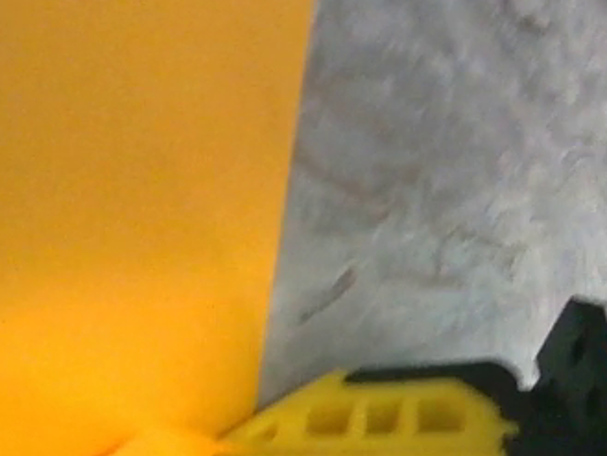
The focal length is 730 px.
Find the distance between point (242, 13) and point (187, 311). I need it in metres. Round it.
approx. 0.06 m

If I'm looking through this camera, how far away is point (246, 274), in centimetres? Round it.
approx. 16 cm

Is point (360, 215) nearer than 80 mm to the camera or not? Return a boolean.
false

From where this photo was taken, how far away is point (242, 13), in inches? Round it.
approx. 6 in

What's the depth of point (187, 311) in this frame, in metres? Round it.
approx. 0.15 m

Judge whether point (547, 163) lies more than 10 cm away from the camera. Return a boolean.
true

